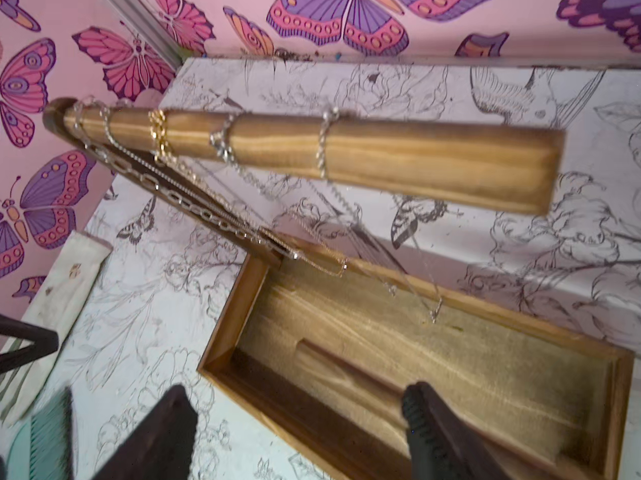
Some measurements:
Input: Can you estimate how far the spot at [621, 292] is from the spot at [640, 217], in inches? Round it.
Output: About 2 inches apart.
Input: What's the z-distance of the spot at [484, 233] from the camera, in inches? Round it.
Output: The spot at [484, 233] sits about 12 inches away.
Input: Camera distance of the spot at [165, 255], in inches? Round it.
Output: The spot at [165, 255] sits about 18 inches away.
